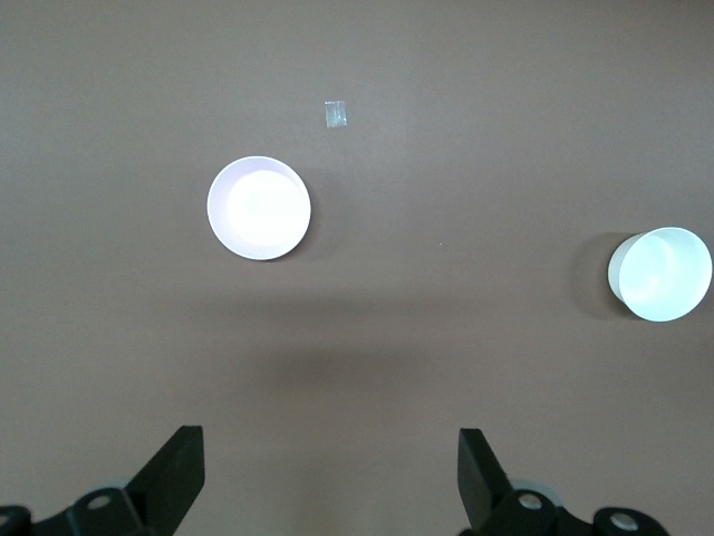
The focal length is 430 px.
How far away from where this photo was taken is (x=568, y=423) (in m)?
0.608

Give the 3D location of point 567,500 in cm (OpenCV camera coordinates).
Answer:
(30.3, 33.3, 62.7)

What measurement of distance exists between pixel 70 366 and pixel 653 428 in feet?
2.664

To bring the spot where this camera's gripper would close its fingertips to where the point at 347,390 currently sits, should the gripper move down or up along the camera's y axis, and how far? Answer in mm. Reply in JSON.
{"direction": "down", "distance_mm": 97}

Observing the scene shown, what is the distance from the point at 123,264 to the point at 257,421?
0.894 ft

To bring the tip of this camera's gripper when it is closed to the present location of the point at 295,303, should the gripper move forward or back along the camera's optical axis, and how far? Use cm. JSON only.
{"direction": "forward", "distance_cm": 40.3}

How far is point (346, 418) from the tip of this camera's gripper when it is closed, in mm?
453

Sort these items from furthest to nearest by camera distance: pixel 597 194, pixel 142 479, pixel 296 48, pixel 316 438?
pixel 316 438
pixel 597 194
pixel 296 48
pixel 142 479

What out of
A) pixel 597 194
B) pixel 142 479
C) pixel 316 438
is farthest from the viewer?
pixel 316 438

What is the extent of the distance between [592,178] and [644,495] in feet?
1.541

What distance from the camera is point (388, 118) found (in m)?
0.532

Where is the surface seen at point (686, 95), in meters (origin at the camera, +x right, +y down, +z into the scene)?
(0.409, -0.223, 0.538)

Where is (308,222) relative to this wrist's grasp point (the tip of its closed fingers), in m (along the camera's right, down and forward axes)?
(-0.052, -0.122, 0.355)

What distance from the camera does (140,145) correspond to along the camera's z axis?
528 mm

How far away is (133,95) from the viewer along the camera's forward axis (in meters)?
0.518

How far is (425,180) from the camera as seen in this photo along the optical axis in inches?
21.51

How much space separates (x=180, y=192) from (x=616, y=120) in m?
0.556

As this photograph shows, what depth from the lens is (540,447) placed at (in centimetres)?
61.2

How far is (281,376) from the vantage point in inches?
22.94

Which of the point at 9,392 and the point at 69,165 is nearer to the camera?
the point at 69,165

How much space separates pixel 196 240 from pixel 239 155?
0.120 m

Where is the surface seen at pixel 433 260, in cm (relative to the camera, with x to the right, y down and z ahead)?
(9.5, -1.6, 56.4)

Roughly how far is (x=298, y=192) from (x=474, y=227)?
0.752 ft

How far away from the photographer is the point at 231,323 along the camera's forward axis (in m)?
0.568

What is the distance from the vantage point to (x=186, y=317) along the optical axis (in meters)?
0.565

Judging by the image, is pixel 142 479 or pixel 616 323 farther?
pixel 616 323

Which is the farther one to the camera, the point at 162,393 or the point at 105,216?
the point at 162,393
